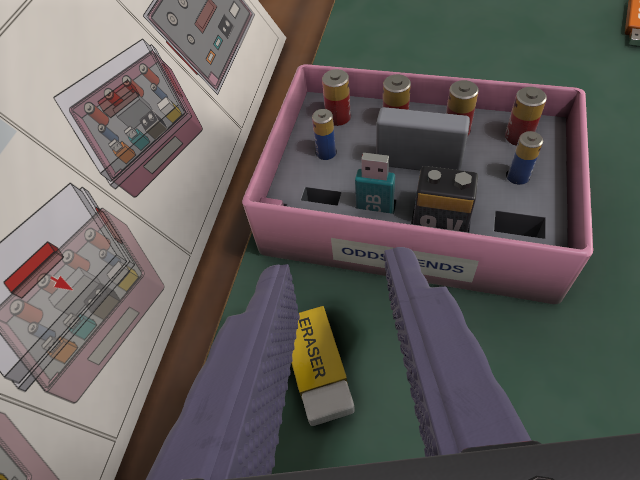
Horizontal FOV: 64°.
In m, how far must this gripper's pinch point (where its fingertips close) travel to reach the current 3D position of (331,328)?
0.055

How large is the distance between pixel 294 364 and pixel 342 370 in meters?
0.022

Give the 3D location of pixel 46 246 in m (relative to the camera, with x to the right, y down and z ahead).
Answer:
(-0.119, 0.003, 0.224)

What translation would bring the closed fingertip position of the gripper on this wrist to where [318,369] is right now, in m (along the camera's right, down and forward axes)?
(-0.009, 0.041, 0.025)

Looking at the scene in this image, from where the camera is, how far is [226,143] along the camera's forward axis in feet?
1.076

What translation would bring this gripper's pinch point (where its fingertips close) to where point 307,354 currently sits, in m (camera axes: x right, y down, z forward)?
(-0.014, 0.035, 0.030)

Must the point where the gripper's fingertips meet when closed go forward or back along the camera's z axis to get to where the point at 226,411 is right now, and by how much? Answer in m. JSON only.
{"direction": "back", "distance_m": 0.095}

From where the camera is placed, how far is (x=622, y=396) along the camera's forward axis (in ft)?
0.741

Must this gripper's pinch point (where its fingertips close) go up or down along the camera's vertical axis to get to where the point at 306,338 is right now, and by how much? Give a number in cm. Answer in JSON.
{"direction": "down", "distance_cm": 2.8}

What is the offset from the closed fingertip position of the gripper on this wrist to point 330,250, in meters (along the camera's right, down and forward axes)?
(-0.003, -0.013, 0.053)

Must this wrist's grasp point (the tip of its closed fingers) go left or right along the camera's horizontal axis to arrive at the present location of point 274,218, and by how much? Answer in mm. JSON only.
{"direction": "left", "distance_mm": 30}

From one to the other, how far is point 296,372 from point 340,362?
0.020 metres

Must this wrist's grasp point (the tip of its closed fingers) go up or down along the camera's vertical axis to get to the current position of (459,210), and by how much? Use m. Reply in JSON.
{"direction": "up", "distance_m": 0.031}

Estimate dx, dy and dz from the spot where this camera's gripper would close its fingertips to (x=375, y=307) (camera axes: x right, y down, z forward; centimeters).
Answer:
(2.0, 1.6, 5.3)

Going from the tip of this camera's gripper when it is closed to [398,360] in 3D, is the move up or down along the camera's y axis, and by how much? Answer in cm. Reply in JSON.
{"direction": "down", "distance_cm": 3.9}

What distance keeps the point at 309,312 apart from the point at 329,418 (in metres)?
0.050

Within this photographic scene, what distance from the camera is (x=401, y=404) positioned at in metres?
0.232

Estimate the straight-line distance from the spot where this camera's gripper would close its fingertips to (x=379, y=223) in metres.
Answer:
0.041

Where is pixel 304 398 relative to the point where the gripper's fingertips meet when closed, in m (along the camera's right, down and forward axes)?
(-0.015, 0.052, 0.019)

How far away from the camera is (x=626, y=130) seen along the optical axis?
1.027ft
